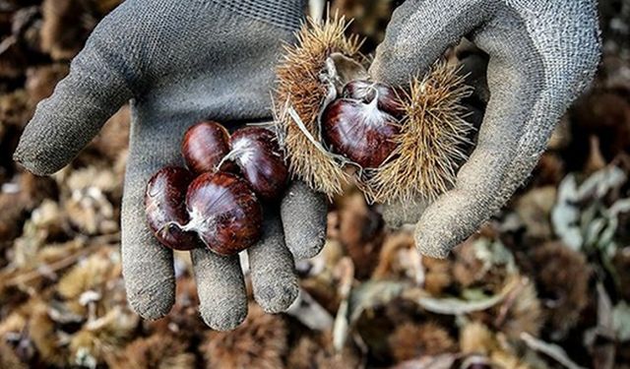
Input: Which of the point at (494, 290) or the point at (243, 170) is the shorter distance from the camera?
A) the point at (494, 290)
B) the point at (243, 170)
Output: B
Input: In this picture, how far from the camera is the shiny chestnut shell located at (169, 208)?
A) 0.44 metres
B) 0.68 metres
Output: A
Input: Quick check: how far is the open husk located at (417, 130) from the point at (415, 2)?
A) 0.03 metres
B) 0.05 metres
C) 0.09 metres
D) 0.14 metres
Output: B
